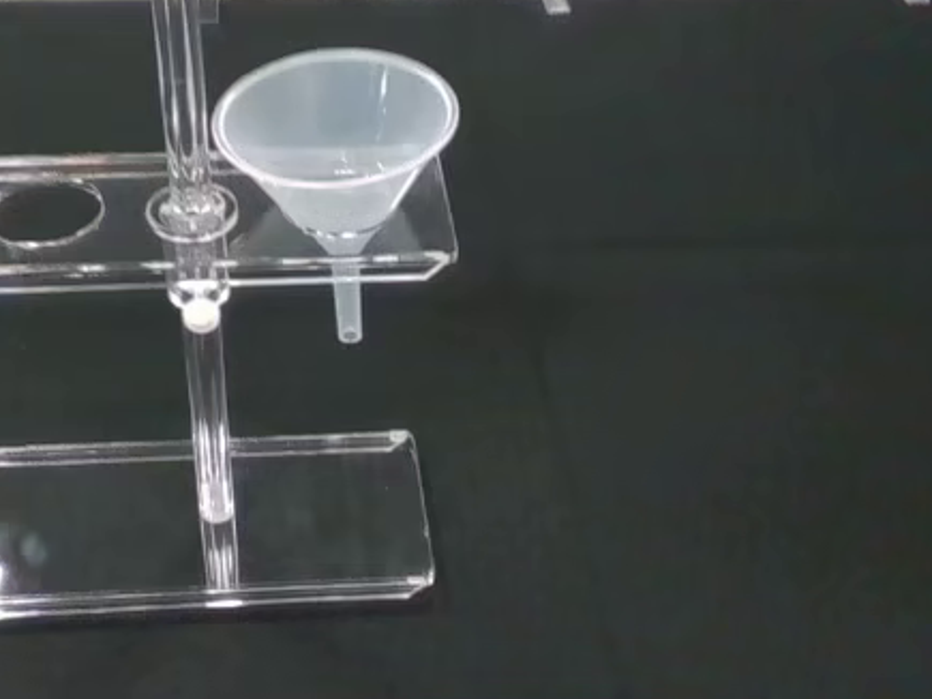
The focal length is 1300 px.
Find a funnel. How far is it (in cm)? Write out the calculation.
Location: (333, 131)
Opposite edges: (213, 125), (395, 208)
Apparent size = sqrt((395 - 213)^2 + (208 - 125)^2) = 200 px
True size: about 7.3 cm
Depth = focal length * true size / apparent size = 1300 * 7.3 / 200 = 47.5 cm
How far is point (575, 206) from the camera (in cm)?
81.8
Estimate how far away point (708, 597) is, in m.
0.591
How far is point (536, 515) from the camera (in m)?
0.625
